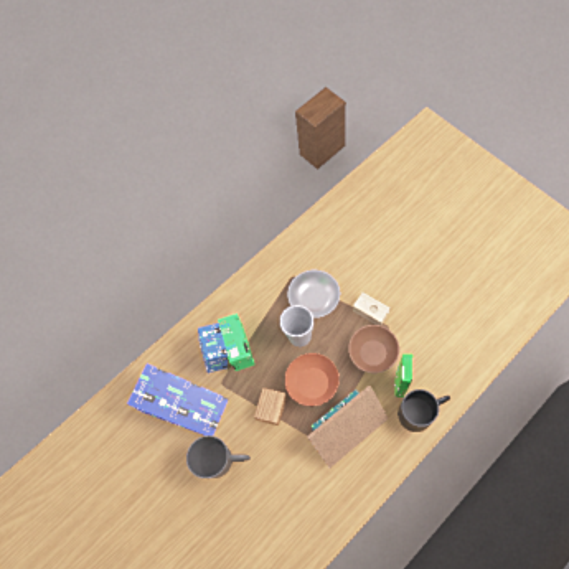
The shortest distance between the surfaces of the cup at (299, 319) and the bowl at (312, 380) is 2.8 centimeters.
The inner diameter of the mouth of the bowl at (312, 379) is 11.5 centimeters.
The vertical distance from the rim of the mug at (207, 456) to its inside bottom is 7.0 centimeters.
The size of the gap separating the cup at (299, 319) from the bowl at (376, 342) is 8.7 centimeters.
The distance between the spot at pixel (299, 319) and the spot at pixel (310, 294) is 9.1 centimeters.
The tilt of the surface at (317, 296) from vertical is 89 deg.
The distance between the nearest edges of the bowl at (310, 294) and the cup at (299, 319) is 1.1 centimeters.
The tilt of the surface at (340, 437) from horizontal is 53 deg.
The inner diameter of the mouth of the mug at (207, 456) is 7.9 centimeters.
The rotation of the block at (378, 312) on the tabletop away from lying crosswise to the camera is 35 deg.
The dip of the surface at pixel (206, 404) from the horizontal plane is 29 deg.
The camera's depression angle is 65 deg.
